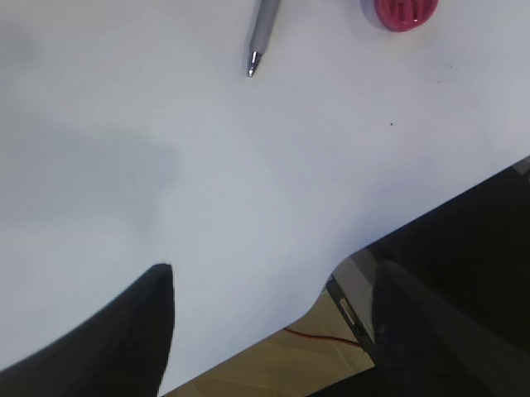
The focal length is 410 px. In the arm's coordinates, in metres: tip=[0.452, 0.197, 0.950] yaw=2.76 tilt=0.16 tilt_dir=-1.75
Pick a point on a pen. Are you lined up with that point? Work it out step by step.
Pen: pixel (266, 22)
Spot straight below the gripper: (277, 177)
Error right in the picture ≈ -0.009 m
Error up in the picture ≈ 0.102 m
Picture right, in the arm's axes = (cos(yaw), sin(yaw)) = (cos(2.76), sin(2.76)) = (-0.928, 0.372)
Picture up, in the arm's axes = (-sin(yaw), cos(yaw)) = (-0.372, -0.928)
Move = error right * picture right + error up * picture up = -0.009 * (-0.928, 0.372) + 0.102 * (-0.372, -0.928) = (-0.030, -0.098) m
Target = tip + move = (0.452, 0.197) + (-0.030, -0.098) = (0.422, 0.099) m
Distance to move = sqrt((-0.030)^2 + (-0.098)^2) = 0.102 m
Lined up (within 0.02 m)? 0.102 >= 0.02, so no
